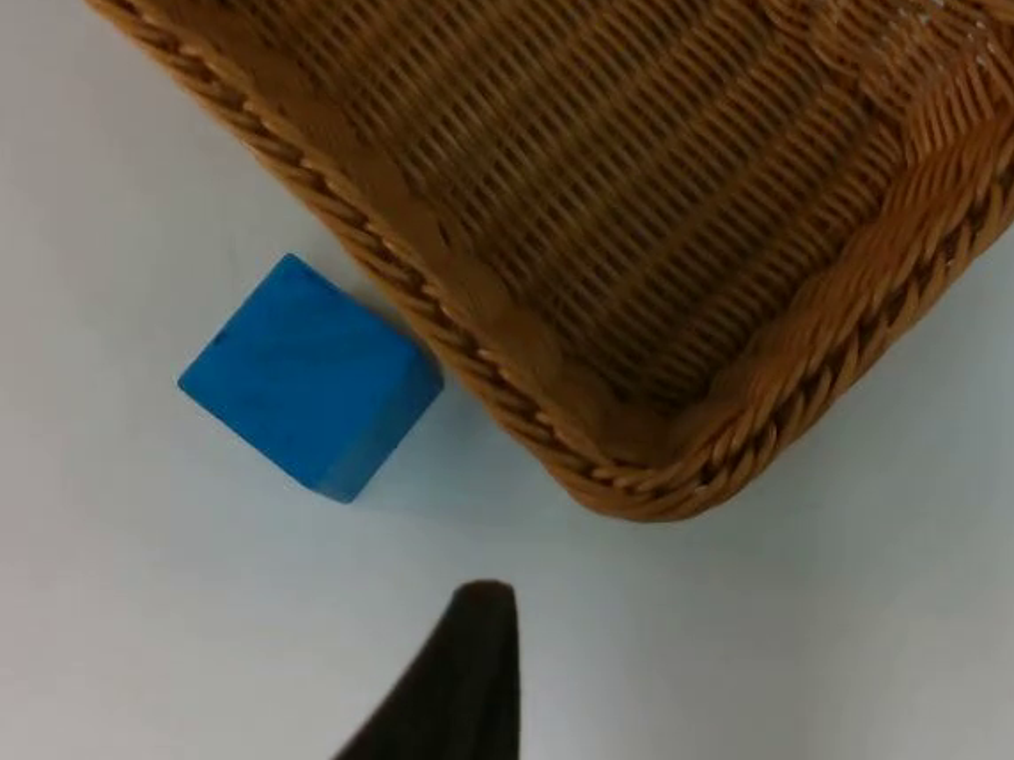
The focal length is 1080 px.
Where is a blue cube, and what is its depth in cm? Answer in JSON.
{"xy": [305, 374], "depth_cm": 30.1}
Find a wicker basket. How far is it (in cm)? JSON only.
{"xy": [660, 162], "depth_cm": 34.9}
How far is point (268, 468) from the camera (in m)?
0.345
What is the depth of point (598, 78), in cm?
35.6
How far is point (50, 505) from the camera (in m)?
0.346
